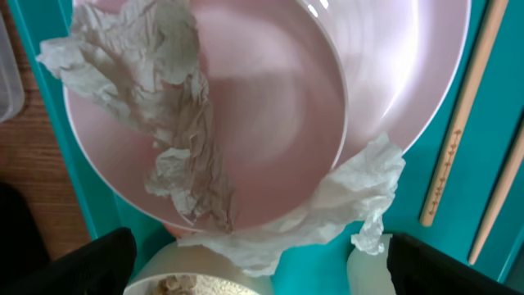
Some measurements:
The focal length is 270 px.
side offset from the gripper to the large teal plastic tray at 309,274 (mm; positive means right):
39
side offset from the gripper to the white napkin at 354,196 (mm; positive means right):
40
forward distance from fingertips along the gripper's axis to the large teal plastic tray at 309,274 (mm):
78
the white napkin at 354,196 forward separation from the jaw tips along the gripper's axis (mm):
24
in-hand camera vertical offset from the tool axis to the large teal plastic tray at 309,274 (mm; use signs: + is up):
-115
